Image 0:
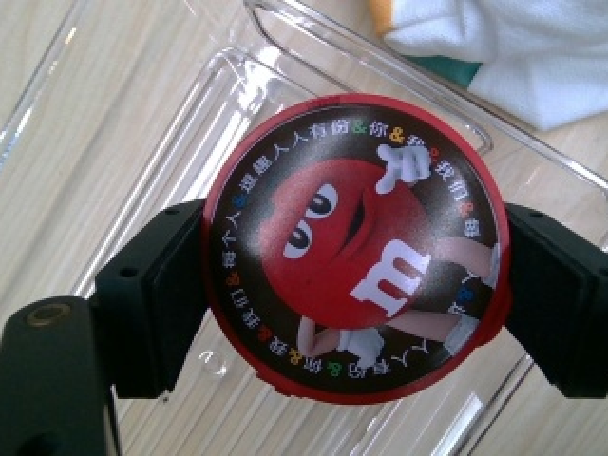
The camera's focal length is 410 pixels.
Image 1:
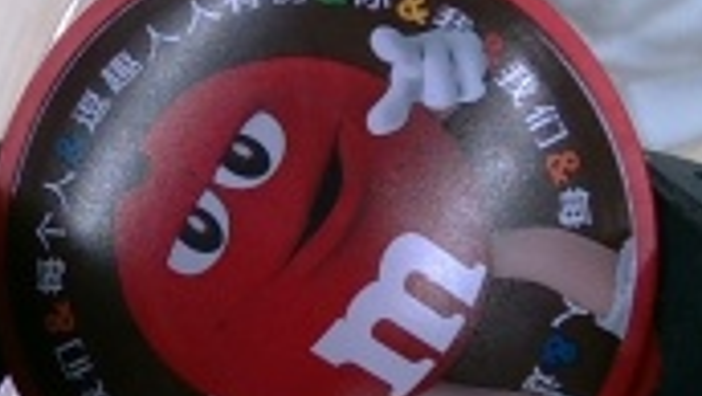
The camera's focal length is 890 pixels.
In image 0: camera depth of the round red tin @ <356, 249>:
7.6 cm
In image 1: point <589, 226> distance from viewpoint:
7.8 cm
